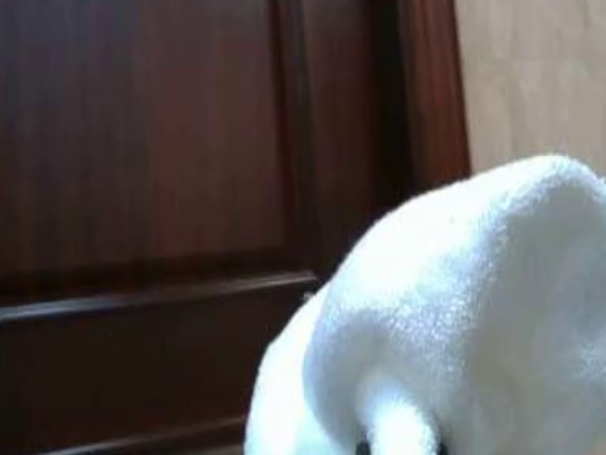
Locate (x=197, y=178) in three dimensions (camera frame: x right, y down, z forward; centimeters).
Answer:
(-13.7, -4.8, 72.2)

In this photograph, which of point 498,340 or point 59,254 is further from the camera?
point 59,254

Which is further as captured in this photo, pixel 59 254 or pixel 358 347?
pixel 59 254

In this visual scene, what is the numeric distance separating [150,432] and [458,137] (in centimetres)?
49.0

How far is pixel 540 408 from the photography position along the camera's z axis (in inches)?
7.40

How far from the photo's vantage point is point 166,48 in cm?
73.4

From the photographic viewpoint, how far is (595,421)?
0.187m

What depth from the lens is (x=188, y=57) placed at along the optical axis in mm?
737

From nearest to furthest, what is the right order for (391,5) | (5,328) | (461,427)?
(461,427) → (5,328) → (391,5)

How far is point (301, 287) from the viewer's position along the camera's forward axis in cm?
72.5

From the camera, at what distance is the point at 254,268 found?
0.720m

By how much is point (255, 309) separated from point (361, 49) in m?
0.325

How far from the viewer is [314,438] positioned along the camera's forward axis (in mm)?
206

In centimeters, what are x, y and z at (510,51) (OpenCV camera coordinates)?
(29.8, -19.0, 72.2)

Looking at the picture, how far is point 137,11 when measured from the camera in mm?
733

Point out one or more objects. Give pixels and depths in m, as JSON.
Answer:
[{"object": "towel", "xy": [493, 321], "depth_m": 0.176}]

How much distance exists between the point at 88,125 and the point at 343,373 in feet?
1.983

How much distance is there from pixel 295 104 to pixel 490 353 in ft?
1.985
